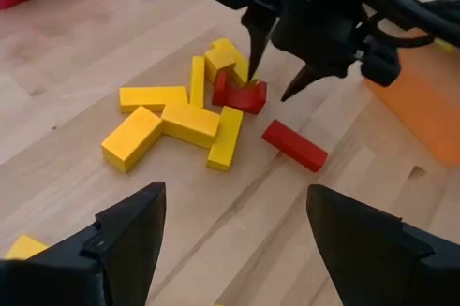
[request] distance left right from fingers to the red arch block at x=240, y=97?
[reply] Right: 2.8 cm
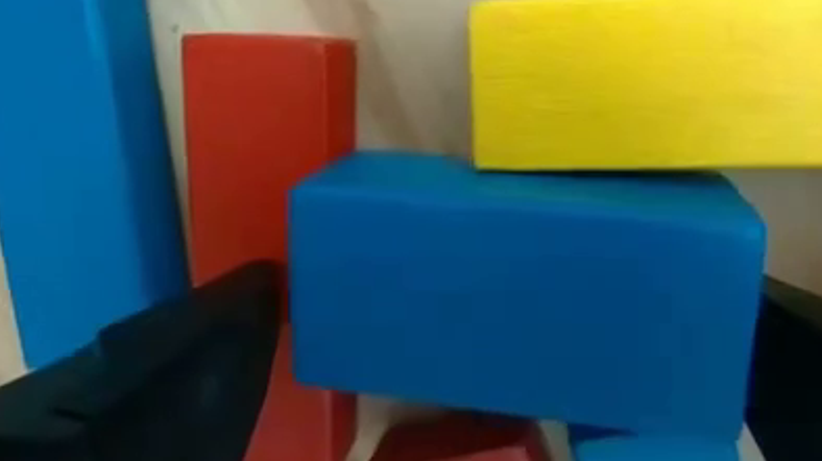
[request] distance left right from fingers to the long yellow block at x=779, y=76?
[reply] Right: 3.0 cm
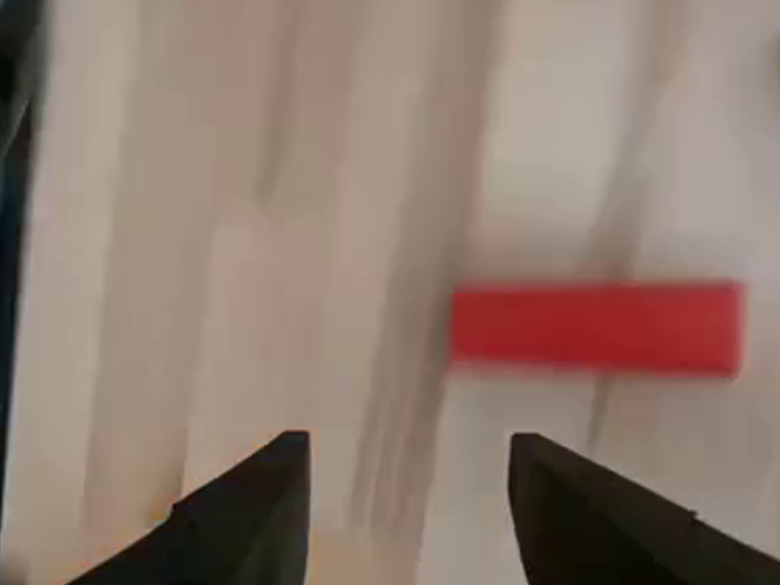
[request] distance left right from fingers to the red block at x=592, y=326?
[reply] Right: 5.4 cm
